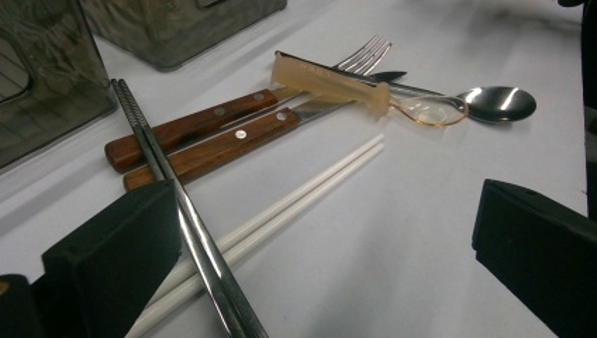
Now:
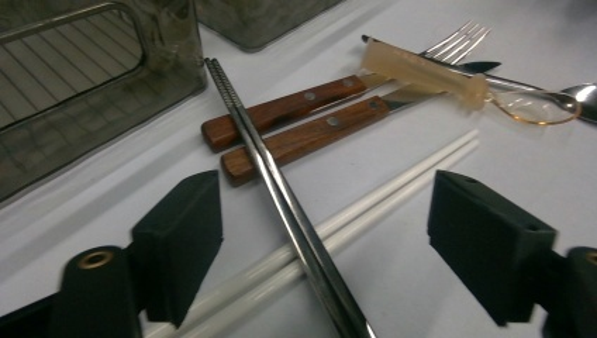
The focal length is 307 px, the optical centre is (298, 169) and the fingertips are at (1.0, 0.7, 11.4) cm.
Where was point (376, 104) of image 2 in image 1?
[285, 116]
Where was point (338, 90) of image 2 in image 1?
[249, 104]
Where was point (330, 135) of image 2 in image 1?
[237, 148]
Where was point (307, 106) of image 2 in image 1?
[217, 121]
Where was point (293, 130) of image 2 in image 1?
[200, 145]
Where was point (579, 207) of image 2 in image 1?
[470, 199]
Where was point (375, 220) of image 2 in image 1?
[280, 226]
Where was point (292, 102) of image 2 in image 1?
[201, 118]
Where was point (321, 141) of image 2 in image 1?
[229, 154]
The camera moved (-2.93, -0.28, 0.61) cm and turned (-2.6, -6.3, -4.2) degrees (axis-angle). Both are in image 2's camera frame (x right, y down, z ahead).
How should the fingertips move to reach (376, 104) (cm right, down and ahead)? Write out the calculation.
Same point in image 1: (285, 116)
Lens distortion: small
Without the rotation = (285, 116) rotated by (2.6, 6.3, 4.2) degrees = (323, 102)
Disparity in x = 323 - 376 = -53 px
Pixels from centre = 323 - 298 = 25 px
Depth = (focal length · move right - pixels from centre · move ahead) / disparity = (307 · (-2.93) - 25 · 0.61) / (-53) = (-899.51 - 15.25) / (-53) = -914.76 / (-53) = 17.3 cm
Right of the camera = (x - centre x) · depth / focal length = (376 - 298) · 17.3 / 307 = 4.4 cm
Down from the camera = (y - centre y) · depth / focal length = (104 - 169) · 17.3 / 307 = -3.7 cm
From the fingertips = (right, down, depth) - fingertips = (4.4, -3.7, 17.3) - (1.0, 0.7, 11.4) = (3.4, -4.4, 5.9) cm
Between the fingers? no
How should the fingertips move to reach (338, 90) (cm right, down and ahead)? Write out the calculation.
Same point in image 1: (249, 104)
Lens distortion: small
Without the rotation = (249, 104) rotated by (2.6, 6.3, 4.2) degrees = (288, 88)
Disparity in x = 288 - 338 = -50 px
Pixels from centre = 288 - 298 = -10 px
Depth = (focal length · move right - pixels from centre · move ahead) / disparity = (307 · (-2.93) - (-10) · 0.61) / (-50) = (-899.51 - (-6.1)) / (-50) = -893.41 / (-50) = 17.9 cm
Right of the camera = (x - centre x) · depth / focal length = (338 - 298) · 17.9 / 307 = 2.3 cm
Down from the camera = (y - centre y) · depth / focal length = (90 - 169) · 17.9 / 307 = -4.6 cm
From the fingertips = (right, down, depth) - fingertips = (2.3, -4.6, 17.9) - (1.0, 0.7, 11.4) = (1.3, -5.3, 6.5) cm
Between the fingers? no
